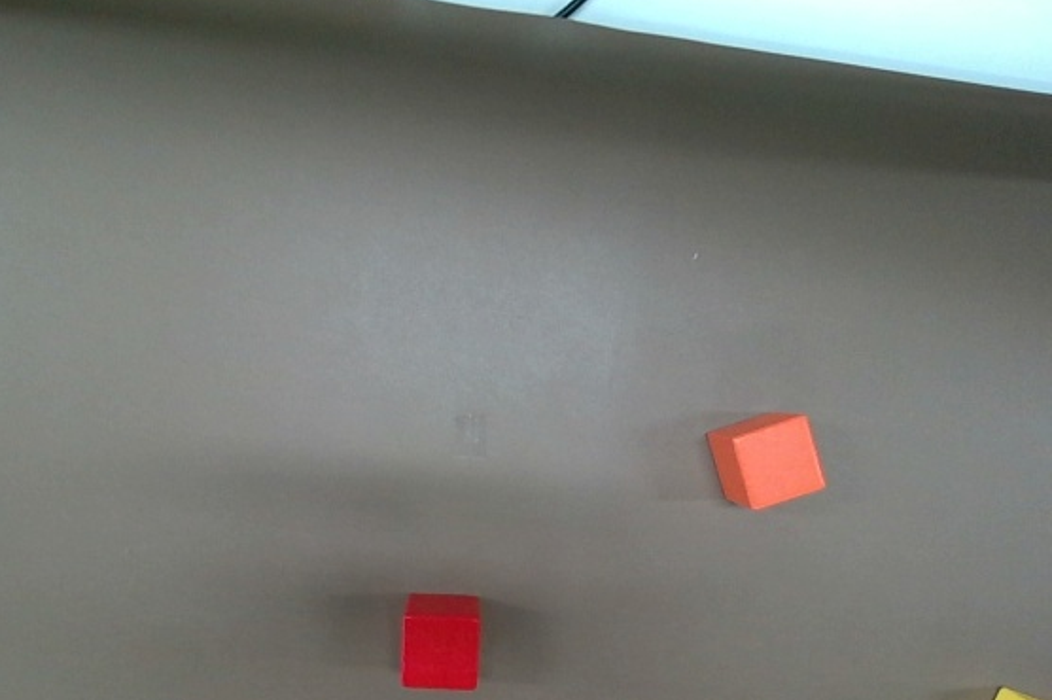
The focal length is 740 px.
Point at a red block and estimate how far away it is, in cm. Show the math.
Position in the image: (439, 653)
Edges: (440, 595), (440, 687)
Span in pixels = 687 − 595 = 92 px
Physical span ≈ 6.1 cm
Distance from the camera = focal length × physical span ÷ span in pixels = 740 × 6.1 ÷ 92 = 49.1 cm
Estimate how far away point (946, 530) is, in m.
0.512
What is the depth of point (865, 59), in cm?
48.7
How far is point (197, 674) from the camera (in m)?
0.520
